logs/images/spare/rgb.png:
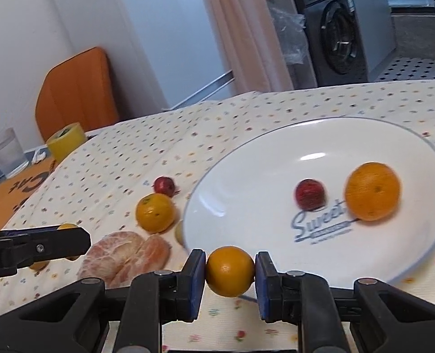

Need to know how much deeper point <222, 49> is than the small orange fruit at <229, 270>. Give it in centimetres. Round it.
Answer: 110 cm.
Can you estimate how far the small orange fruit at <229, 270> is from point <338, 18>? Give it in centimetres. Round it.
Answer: 193 cm.
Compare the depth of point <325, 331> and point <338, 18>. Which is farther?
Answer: Point <338, 18>.
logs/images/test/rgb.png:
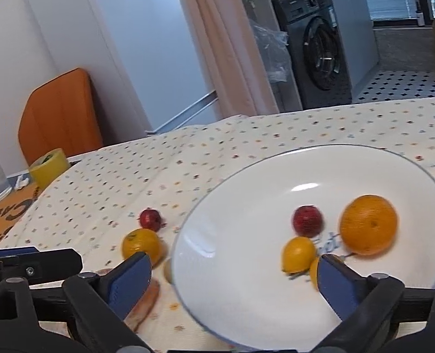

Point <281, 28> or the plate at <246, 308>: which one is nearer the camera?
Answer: The plate at <246, 308>.
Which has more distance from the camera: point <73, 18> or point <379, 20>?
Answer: Point <379, 20>.
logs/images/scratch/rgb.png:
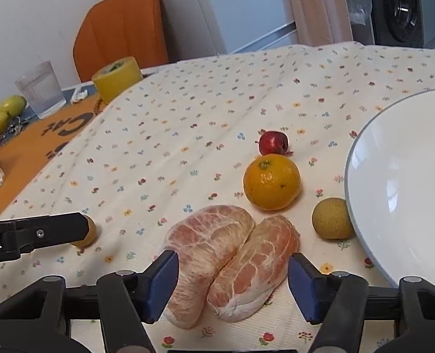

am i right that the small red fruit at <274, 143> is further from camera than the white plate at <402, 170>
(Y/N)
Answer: Y.
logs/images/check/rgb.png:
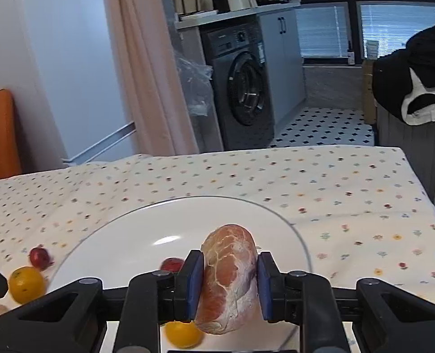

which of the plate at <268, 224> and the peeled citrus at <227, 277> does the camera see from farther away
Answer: The plate.
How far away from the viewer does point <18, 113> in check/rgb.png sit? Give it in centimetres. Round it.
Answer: 106 cm.
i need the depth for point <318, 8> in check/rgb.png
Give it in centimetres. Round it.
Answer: 241 cm.
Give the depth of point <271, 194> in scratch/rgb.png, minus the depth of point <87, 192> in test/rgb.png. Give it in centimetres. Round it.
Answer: -28 cm.
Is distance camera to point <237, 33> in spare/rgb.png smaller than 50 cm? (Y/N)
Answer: N.
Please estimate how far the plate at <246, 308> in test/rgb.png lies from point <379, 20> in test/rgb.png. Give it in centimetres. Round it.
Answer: 280 cm.
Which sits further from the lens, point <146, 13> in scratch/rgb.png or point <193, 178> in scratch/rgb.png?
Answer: Point <146, 13> in scratch/rgb.png.
